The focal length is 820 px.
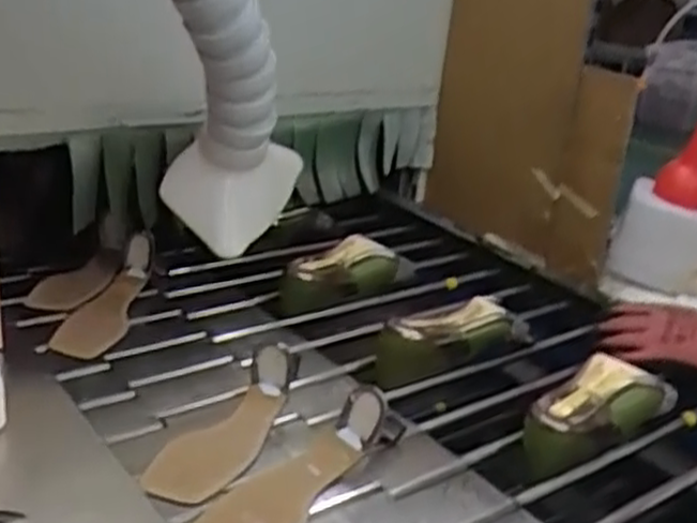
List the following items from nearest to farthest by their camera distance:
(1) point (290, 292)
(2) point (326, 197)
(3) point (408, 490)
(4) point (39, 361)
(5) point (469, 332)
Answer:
1. (3) point (408, 490)
2. (4) point (39, 361)
3. (5) point (469, 332)
4. (1) point (290, 292)
5. (2) point (326, 197)

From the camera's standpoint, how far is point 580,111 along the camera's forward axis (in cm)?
114.2

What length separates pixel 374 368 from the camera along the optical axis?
3.304 feet

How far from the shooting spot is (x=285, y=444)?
2.719 feet

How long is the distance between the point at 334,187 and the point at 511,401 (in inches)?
21.73

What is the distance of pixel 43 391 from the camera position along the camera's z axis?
822 mm

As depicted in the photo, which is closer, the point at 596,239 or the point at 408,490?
the point at 408,490

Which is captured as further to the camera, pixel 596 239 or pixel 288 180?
pixel 596 239

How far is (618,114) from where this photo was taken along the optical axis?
1096 millimetres

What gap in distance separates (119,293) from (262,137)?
0.972 ft

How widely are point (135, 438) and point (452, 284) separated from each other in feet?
2.110

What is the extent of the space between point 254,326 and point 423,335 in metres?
0.220

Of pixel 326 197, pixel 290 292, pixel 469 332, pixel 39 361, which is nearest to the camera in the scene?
pixel 39 361

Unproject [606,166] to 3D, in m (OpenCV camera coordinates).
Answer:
(0.367, -0.135, 1.182)

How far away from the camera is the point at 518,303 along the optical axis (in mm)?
1298

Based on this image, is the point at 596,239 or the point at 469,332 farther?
the point at 596,239

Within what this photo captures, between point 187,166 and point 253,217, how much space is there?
98mm

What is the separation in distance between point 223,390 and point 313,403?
0.102 metres

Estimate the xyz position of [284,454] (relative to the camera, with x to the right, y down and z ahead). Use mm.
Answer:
(-64, 192, 810)

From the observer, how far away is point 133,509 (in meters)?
0.644

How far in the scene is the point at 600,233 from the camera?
47.06 inches

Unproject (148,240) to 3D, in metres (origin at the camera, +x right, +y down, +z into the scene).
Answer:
(-0.277, -0.029, 1.124)

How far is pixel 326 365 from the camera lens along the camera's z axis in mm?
982
